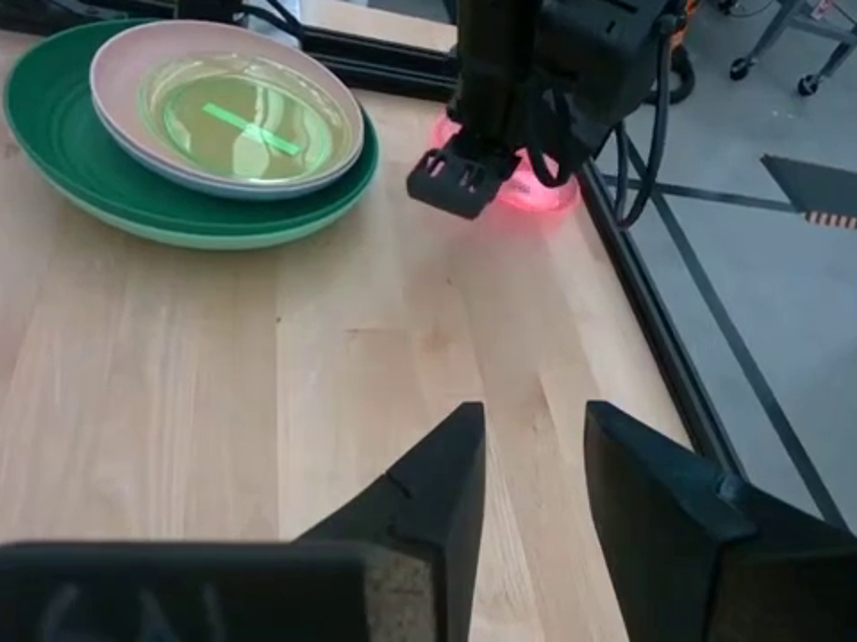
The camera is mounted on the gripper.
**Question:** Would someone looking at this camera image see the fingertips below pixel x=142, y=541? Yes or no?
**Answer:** no

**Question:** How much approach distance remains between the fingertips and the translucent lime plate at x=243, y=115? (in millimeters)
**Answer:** 386 mm

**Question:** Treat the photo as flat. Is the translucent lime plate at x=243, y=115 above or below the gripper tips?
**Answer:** above

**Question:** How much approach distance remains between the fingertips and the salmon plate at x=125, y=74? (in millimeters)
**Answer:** 354 mm

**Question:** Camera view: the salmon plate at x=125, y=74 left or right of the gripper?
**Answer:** left

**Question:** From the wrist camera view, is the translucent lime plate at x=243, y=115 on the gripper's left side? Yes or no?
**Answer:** yes

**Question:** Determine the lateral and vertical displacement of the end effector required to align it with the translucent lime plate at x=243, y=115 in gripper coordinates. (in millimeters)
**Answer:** 195 mm left / 51 mm up

